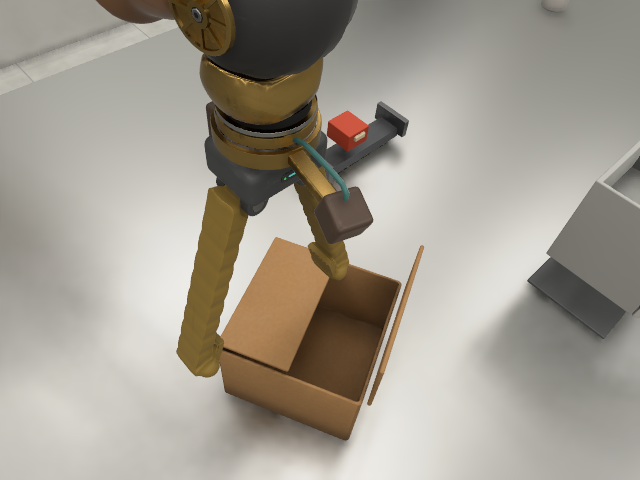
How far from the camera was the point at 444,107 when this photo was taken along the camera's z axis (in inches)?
44.82

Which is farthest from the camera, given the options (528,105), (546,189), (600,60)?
(600,60)

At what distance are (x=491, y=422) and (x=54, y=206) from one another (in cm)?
76.7

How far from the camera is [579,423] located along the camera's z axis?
28.84 inches

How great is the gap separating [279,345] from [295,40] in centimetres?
43.4

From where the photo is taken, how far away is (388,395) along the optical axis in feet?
2.419

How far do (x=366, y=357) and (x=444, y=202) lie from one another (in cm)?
35.1

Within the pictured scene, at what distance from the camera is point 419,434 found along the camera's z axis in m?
0.707

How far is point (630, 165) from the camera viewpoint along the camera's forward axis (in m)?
0.793

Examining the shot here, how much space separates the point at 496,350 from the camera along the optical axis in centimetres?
79.2

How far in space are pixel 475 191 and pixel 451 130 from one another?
6.71 inches

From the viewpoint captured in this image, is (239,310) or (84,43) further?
(84,43)

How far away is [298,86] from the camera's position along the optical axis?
0.301 m

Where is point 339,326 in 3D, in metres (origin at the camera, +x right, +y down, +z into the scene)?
(0.029, 0.129, 0.793)

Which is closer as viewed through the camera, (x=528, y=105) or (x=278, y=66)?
(x=278, y=66)

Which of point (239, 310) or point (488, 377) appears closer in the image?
point (239, 310)

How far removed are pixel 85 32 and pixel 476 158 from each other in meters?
2.311

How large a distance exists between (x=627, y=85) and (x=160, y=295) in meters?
1.140

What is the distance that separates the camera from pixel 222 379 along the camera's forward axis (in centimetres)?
73.4

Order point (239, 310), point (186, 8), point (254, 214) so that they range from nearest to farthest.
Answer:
point (186, 8)
point (254, 214)
point (239, 310)

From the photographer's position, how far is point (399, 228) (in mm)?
923

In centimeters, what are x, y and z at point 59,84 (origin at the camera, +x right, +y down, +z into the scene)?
(-53.6, -32.0, 109.3)

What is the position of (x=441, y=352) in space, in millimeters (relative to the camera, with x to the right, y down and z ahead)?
(179, 166, 783)
